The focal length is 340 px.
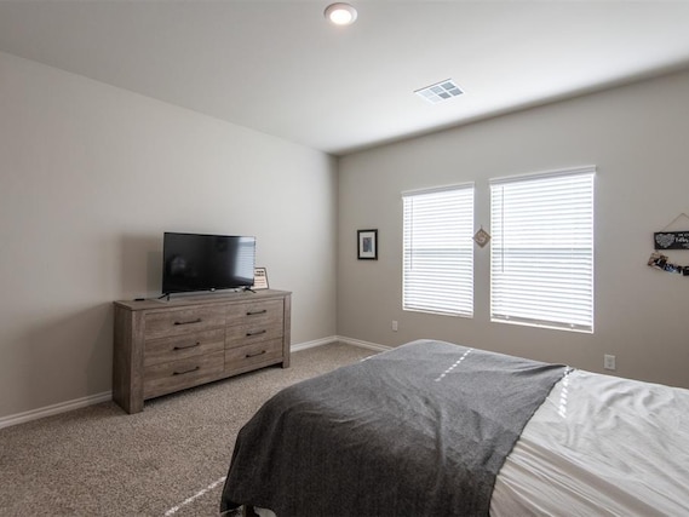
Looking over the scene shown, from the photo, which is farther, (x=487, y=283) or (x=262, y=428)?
(x=487, y=283)

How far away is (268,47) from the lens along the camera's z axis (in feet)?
7.93

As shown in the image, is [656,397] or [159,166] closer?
[656,397]

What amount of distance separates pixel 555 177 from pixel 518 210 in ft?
1.40

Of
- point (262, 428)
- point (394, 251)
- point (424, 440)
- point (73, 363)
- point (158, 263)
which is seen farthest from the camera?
point (394, 251)

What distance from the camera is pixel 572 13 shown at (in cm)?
210

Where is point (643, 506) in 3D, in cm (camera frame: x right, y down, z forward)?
(75, 62, 87)

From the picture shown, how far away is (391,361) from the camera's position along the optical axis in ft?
6.66

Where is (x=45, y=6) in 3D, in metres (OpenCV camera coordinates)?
(-1.80, -1.51, 2.03)

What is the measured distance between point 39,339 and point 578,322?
4.54 m

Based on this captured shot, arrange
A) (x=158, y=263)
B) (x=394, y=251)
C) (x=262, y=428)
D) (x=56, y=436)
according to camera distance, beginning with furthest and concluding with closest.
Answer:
1. (x=394, y=251)
2. (x=158, y=263)
3. (x=56, y=436)
4. (x=262, y=428)

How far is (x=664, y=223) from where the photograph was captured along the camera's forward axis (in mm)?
2784

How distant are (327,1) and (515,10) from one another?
1121 mm

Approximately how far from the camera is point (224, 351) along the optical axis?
10.8 ft

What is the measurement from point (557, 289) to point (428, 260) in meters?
1.38

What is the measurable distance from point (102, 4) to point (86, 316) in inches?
89.8

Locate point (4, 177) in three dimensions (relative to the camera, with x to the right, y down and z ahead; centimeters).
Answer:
(-250, -59, 247)

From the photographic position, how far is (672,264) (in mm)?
2748

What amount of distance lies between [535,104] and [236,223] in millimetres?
3302

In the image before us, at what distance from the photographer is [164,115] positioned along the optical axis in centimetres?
328

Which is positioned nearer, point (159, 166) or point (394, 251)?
point (159, 166)

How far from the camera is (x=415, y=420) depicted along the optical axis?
1.30 m

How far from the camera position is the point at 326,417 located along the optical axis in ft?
4.40
